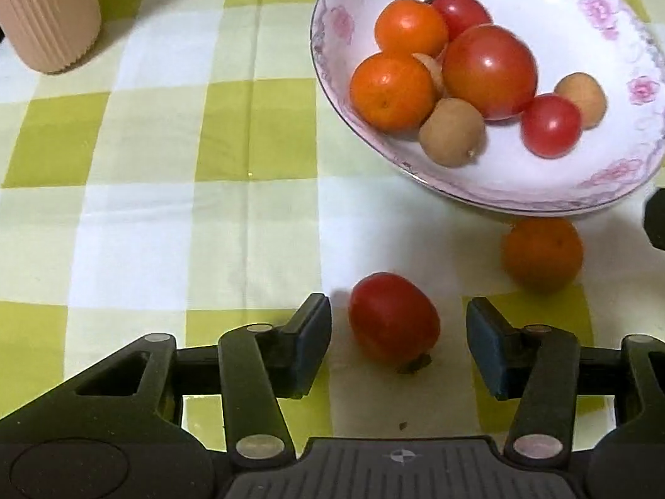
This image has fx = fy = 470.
Operator: Select right or left: where is the small orange at [408, 24] relative to the flowered white plate at [572, 21] in the photo?
A) left
B) right
Robot: A)
Operator: From this view, does the red tomato at [488, 67] appear narrower than 90 mm?
A) No
B) Yes
Robot: B)
Operator: Identify the direction, left or right, in which the red tomato at [488, 67] must move to be horizontally centred in the picture.
A) left
B) right
Robot: A)
